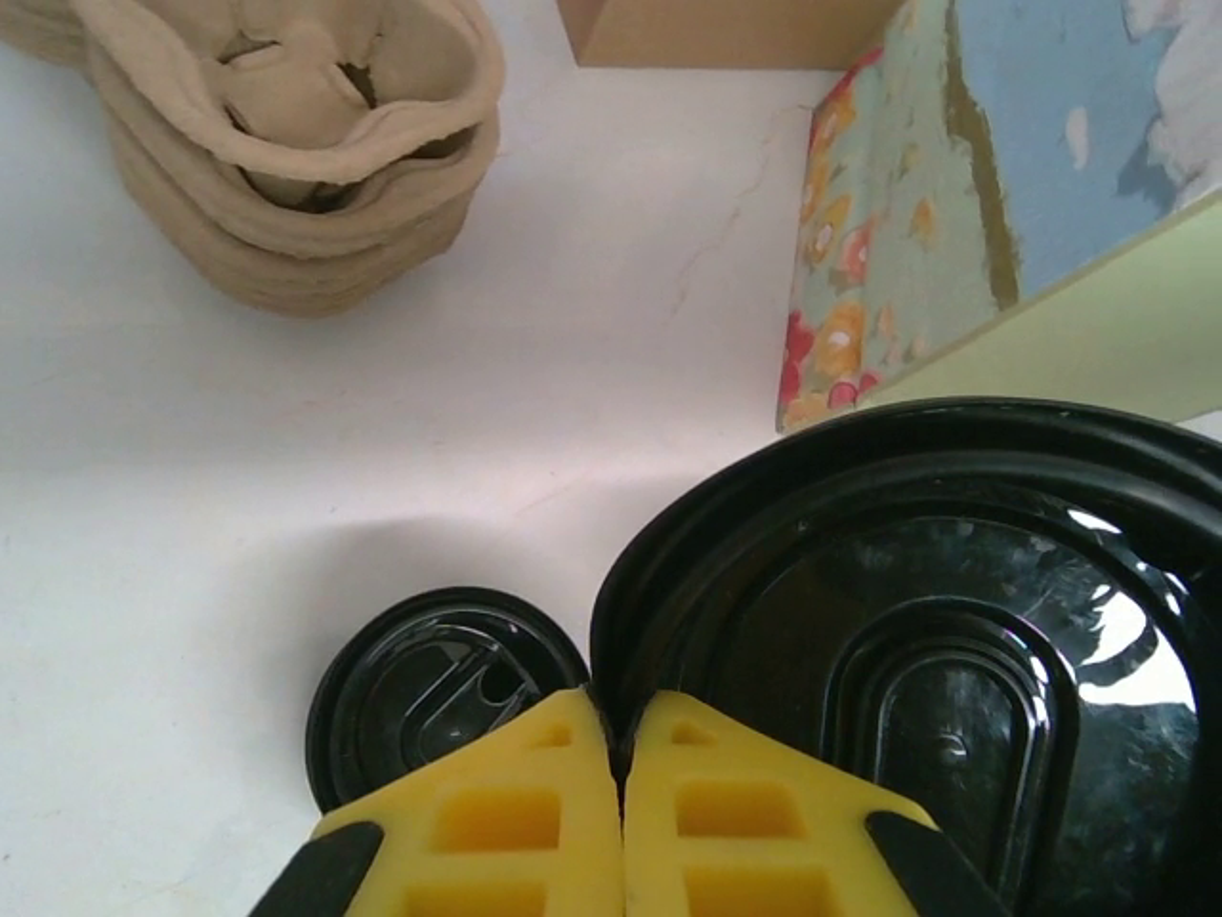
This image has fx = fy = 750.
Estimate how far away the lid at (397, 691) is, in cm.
22.3
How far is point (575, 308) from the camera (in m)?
0.35
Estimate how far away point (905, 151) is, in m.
0.32
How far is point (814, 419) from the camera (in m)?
0.35
